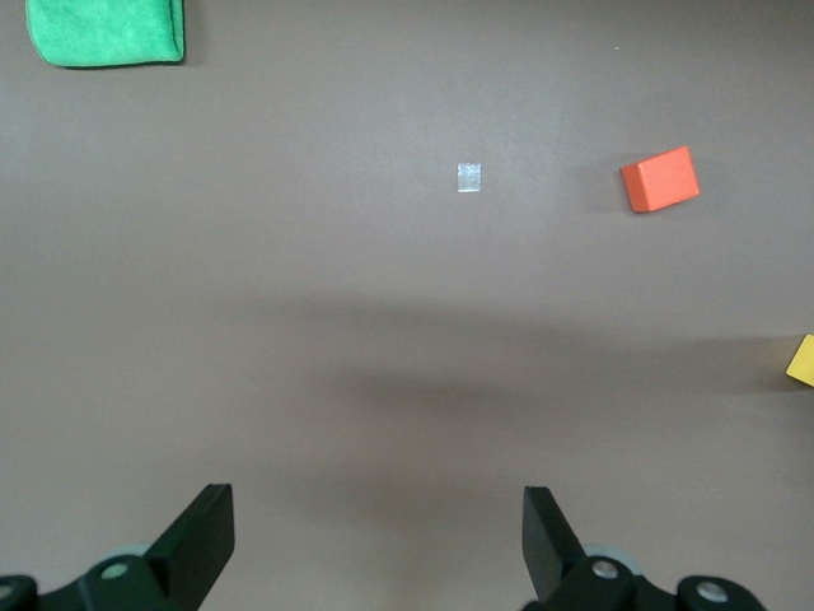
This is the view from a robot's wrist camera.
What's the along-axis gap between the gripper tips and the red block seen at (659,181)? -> 13 inches
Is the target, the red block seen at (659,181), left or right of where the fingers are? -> right
